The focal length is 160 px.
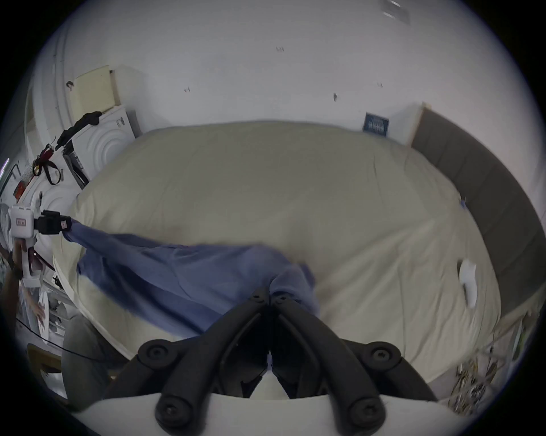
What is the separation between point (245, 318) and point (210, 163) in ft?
1.749

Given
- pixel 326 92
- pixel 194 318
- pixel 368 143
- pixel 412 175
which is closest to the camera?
pixel 194 318

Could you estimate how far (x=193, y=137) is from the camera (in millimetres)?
705

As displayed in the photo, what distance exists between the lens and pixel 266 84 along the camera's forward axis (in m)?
0.743

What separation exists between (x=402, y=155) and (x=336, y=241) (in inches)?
27.21

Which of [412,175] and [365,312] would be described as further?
[412,175]

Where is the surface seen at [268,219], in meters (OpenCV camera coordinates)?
(-0.011, 0.003, 0.340)

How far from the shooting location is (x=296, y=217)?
1.132 ft

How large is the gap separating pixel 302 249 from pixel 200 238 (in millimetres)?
205

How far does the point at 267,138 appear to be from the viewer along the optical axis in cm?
63.3

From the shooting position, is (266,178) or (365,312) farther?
(266,178)

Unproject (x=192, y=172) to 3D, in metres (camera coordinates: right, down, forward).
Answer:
(-0.262, -0.149, 0.471)

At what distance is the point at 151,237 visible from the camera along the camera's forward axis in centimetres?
30.8

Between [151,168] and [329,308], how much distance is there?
0.746m

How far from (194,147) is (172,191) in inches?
11.86

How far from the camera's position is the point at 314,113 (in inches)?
33.25

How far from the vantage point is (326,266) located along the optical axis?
271 mm

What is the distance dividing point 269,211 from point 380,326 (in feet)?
1.049

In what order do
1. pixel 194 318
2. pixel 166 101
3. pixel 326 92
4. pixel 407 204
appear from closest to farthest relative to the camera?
pixel 194 318 < pixel 407 204 < pixel 326 92 < pixel 166 101

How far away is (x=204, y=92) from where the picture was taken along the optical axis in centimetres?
79.4

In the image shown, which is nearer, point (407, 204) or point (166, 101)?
point (407, 204)

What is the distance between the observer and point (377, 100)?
67.9cm

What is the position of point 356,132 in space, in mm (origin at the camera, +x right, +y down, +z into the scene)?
(472, -485, 758)
